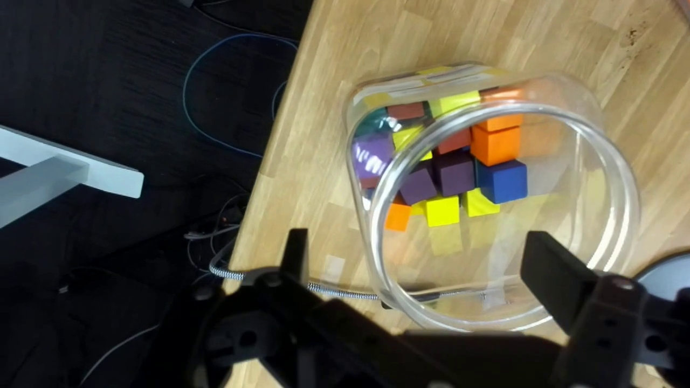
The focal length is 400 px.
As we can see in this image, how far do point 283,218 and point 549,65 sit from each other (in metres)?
0.262

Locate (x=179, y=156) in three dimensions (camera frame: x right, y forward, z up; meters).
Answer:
(-0.455, 1.089, 0.110)

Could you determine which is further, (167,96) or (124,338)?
(124,338)

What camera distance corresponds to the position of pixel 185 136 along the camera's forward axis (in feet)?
3.512

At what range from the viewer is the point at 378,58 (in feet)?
1.039

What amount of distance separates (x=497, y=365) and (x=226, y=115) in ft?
3.455

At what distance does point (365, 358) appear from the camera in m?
0.079

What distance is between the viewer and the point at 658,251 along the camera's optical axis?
1.308ft

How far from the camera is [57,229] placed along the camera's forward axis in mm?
1167

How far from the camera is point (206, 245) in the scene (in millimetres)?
1184

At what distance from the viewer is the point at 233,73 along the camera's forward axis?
1009 mm

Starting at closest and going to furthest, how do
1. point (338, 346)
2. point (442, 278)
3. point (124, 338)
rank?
point (338, 346)
point (442, 278)
point (124, 338)

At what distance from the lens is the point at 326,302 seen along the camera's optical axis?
9.8cm

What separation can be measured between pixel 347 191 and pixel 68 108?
1.021 m

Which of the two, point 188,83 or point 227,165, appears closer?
point 188,83

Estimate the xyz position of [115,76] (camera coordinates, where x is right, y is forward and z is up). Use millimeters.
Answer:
(-585, 1010, 304)

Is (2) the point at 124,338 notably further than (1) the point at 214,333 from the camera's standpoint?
Yes

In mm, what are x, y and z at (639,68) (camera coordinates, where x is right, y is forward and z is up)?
(242, 326, 105)

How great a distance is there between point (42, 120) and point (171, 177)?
35.4cm

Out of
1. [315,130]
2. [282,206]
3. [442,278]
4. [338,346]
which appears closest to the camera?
[338,346]

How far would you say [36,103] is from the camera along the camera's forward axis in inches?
40.71

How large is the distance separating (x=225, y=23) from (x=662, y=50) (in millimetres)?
900

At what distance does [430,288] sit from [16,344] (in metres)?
1.542
